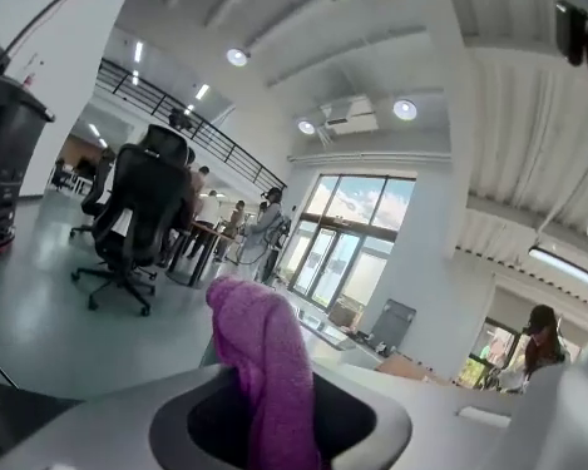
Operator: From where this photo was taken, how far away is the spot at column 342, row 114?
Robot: ~14.9 feet
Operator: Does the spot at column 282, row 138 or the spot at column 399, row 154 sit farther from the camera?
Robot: the spot at column 282, row 138
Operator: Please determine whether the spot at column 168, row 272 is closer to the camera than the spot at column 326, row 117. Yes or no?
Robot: yes
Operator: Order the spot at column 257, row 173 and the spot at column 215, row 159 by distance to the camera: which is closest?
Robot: the spot at column 215, row 159
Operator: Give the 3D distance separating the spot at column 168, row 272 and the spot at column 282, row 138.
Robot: ~17.9 feet
